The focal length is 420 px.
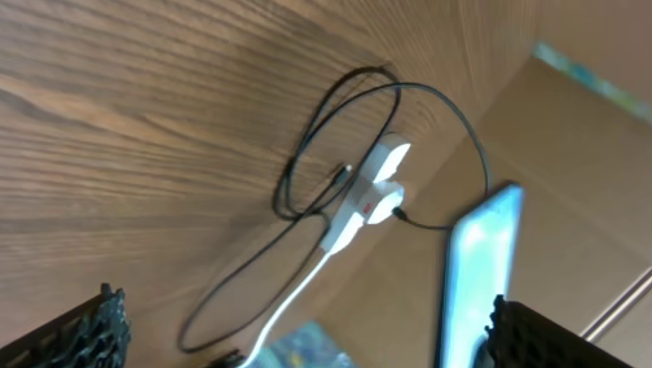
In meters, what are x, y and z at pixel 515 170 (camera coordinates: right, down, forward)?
(0.410, -0.030, 0.921)

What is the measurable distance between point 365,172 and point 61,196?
384 mm

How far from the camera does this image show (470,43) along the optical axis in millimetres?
546

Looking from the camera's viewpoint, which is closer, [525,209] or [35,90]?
[35,90]

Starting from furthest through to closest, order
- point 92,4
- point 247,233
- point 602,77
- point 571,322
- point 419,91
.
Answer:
1. point 571,322
2. point 602,77
3. point 419,91
4. point 247,233
5. point 92,4

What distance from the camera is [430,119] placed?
0.637 metres

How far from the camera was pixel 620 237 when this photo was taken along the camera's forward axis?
33.25 inches

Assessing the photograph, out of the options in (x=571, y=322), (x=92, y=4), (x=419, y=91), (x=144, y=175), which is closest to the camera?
(x=92, y=4)

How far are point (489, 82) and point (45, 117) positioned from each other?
751 millimetres

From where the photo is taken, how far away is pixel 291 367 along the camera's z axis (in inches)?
44.25

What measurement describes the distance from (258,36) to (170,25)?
0.202 ft

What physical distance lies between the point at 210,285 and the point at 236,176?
0.160 m

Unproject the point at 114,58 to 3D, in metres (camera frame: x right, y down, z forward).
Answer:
(-0.096, -0.057, 0.186)

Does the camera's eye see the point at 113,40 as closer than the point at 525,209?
Yes

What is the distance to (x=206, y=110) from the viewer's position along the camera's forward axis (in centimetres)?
25.4

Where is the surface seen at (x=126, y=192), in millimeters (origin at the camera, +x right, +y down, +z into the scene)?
(-121, 5, 250)

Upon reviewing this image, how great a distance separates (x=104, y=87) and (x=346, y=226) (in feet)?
1.437

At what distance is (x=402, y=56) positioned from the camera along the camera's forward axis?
0.415 meters

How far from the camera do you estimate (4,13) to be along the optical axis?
0.142 meters

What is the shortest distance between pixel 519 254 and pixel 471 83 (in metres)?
0.427

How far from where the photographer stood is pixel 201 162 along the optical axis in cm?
28.6

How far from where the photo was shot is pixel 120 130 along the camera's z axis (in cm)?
21.5
